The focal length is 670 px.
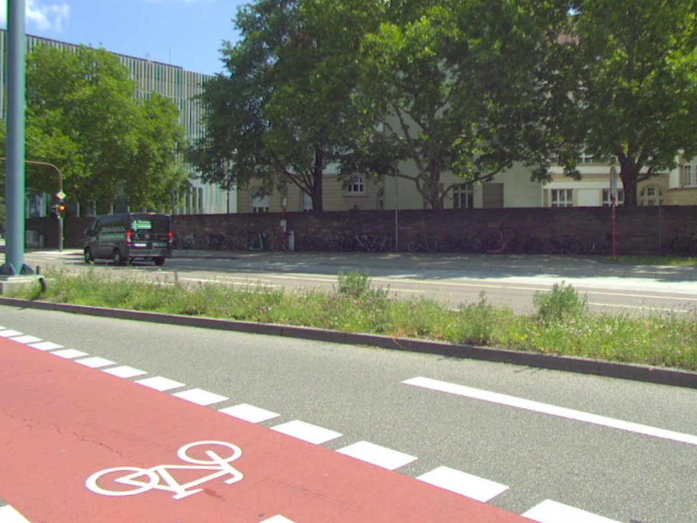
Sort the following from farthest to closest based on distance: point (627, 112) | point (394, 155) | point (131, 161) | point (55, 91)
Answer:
point (131, 161)
point (55, 91)
point (394, 155)
point (627, 112)

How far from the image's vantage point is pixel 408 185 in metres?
44.5

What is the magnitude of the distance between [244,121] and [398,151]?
9.25 metres

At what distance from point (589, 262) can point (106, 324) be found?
793 inches

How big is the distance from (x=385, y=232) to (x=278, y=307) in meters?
25.8

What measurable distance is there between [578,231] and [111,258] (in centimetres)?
2081

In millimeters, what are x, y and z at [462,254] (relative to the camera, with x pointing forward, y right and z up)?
(32893, 5707, 353)

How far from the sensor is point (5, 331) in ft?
31.9

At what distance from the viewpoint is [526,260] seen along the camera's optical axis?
28.2 m

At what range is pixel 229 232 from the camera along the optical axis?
42695 millimetres

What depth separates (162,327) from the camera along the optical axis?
959 cm

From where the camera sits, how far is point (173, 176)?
197 feet

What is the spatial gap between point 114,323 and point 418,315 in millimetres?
4657

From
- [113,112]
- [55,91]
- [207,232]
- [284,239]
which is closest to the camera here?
[284,239]

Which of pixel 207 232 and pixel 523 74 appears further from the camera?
pixel 207 232

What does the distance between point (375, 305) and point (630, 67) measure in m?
25.5

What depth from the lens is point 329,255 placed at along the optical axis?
36416mm

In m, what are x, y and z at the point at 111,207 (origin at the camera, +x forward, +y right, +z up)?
(56.56, -19.09, 4.39)

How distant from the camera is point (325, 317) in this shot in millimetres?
8943

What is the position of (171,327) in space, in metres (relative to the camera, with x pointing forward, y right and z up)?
(9.62, -2.41, -0.86)

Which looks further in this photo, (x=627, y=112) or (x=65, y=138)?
(x=65, y=138)

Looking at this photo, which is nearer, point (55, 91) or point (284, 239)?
point (284, 239)

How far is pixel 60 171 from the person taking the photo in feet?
161
